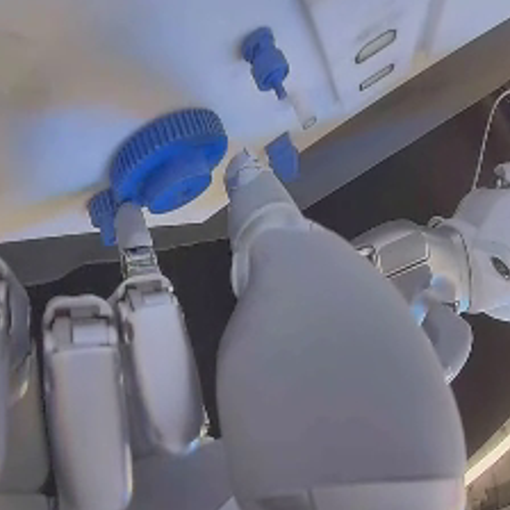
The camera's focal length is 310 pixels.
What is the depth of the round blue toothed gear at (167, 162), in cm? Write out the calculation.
True size ≈ 5.6 cm
Opposite edges: (113, 190), (225, 134)
Size in the image = √((225 - 113)² + (190 - 134)²) = 125 px
Depth = focal length · true size / size in the image = 310 · 5.6 / 125 = 13.9 cm
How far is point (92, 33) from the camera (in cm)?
7.1
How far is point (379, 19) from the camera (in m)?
0.108
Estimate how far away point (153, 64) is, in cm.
9.6
